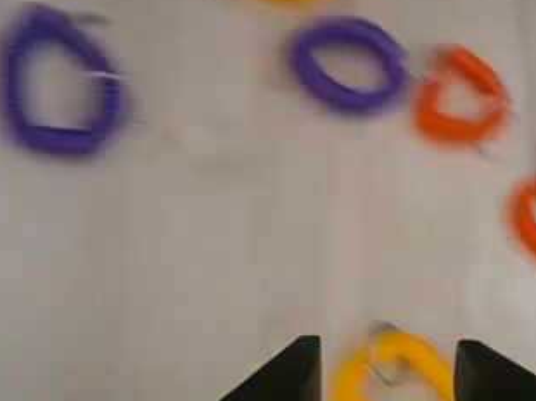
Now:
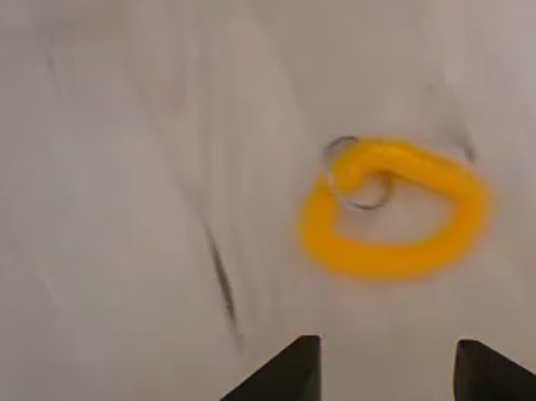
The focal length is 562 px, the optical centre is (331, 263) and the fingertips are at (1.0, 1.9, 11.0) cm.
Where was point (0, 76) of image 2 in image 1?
[170, 178]
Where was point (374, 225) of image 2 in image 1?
[390, 398]
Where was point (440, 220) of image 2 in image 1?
out of view
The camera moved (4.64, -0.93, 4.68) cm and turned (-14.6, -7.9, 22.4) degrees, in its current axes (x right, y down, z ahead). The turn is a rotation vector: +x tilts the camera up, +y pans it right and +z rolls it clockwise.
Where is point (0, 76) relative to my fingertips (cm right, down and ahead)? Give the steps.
Same point in image 1: (170, 178)
Lens distortion: small
Without the rotation = (170, 178) rotated by (14.6, 7.9, -22.4) degrees = (194, 88)
Parallax in x = 194 - 0 = 194 px
Pixels from centre = 194 - 331 = -137 px
Depth = (focal length * move right - pixels from centre * move ahead) / parallax = (562 * 4.64 - (-137) * 4.68) / 194 = (2607.68 - (-641.16)) / 194 = 3248.84 / 194 = 16.7 cm
Right of the camera: about -9.9 cm
Down from the camera: about -5.7 cm
From the fingertips = (right, down, depth) - fingertips = (-9.9, -5.7, 16.7) - (1.0, 1.9, 11.0) = (-10.9, -7.6, 5.7) cm
Between the fingers? no
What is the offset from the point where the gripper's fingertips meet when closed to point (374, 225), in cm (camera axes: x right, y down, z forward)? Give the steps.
Same point in image 1: (390, 398)
Lens distortion: small
Without the rotation = (390, 398) rotated by (14.6, 7.9, -22.4) degrees = (486, 210)
Parallax in x = 486 - 374 = 112 px
Pixels from centre = 486 - 331 = 155 px
Depth = (focal length * move right - pixels from centre * move ahead) / parallax = (562 * 4.64 - 155 * 4.68) / 112 = (2607.68 - 725.4) / 112 = 1882.28 / 112 = 16.8 cm
Right of the camera = (x - centre x) * depth / focal length = (374 - 331) * 16.8 / 562 = 1.3 cm
Down from the camera = (y - centre y) * depth / focal length = (225 - 263) * 16.8 / 562 = -1.1 cm
From the fingertips = (right, down, depth) - fingertips = (1.3, -1.1, 16.8) - (1.0, 1.9, 11.0) = (0.3, -3.0, 5.8) cm
Between the fingers? no
